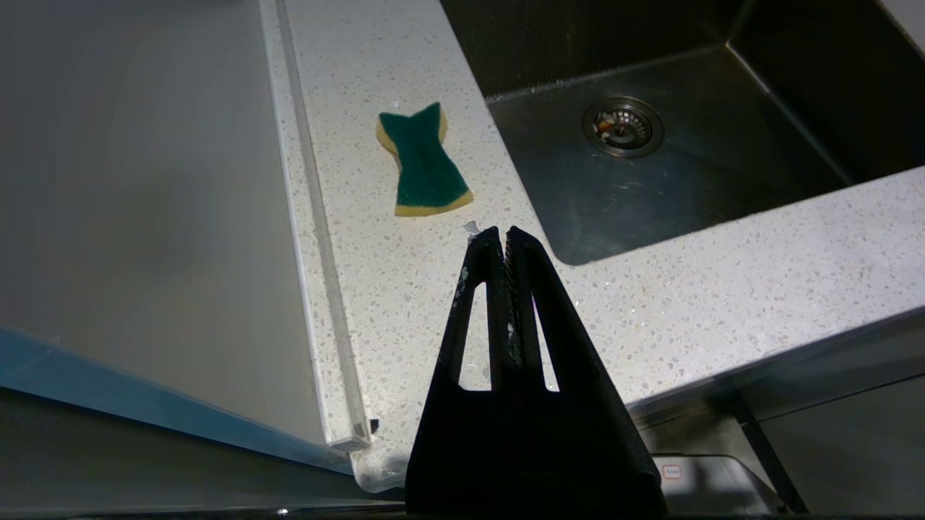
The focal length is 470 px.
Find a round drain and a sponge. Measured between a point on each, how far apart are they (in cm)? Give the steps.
Round drain: at (624, 131), depth ~ 67.5 cm
Sponge: at (435, 192), depth ~ 35.5 cm
Difference across the image ~ 29.6 cm
Depth difference = 67.5 - 35.5 = 32.0 cm
Straight-line distance = sqrt(difference across the image**2 + depth difference**2) = sqrt(29.6**2 + 32.0**2) = 43.6 cm
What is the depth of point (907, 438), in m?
0.729
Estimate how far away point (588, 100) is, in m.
0.709
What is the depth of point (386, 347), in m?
0.315
